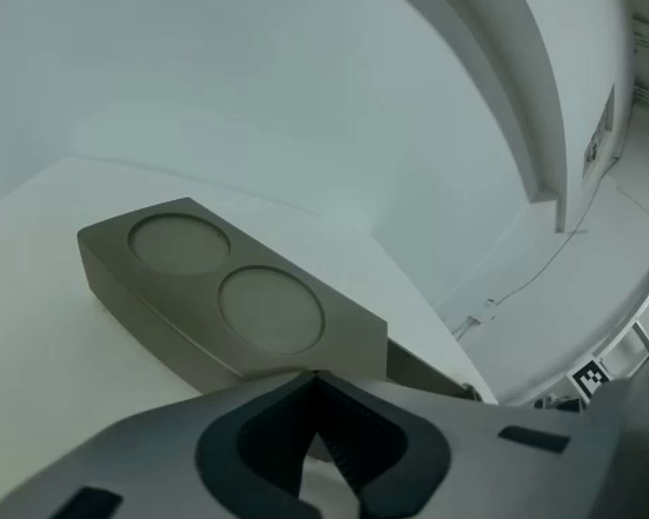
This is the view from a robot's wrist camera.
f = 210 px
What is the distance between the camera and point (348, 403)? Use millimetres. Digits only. 71
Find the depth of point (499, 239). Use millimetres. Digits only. 1036
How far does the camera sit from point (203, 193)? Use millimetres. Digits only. 326
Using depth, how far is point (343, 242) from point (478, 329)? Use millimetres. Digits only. 1223
